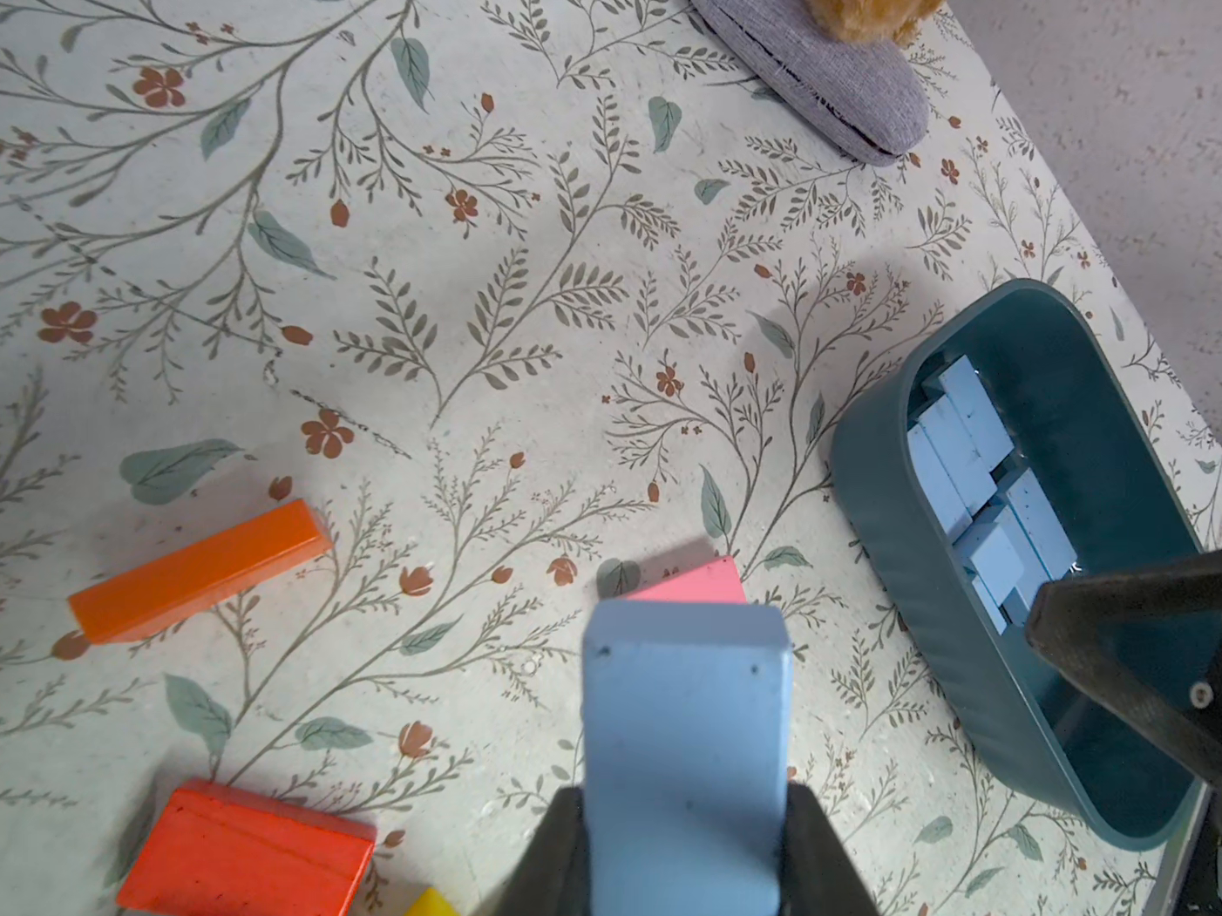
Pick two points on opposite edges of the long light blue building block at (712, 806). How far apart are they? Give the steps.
Real size: about 2.6 cm
Endpoints: (584, 805), (784, 808)
Size in the image = sqrt((784 - 584)^2 + (808 - 805)^2) = 200 px
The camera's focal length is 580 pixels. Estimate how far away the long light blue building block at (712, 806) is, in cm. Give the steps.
Distance = focal length * real size / size in the image = 580 * 2.6 / 200 = 7.5 cm
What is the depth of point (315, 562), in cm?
21.1
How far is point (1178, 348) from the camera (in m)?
0.524
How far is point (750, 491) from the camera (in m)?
0.291
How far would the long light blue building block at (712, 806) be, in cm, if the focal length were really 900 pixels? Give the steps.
Distance = focal length * real size / size in the image = 900 * 2.6 / 200 = 11.7 cm
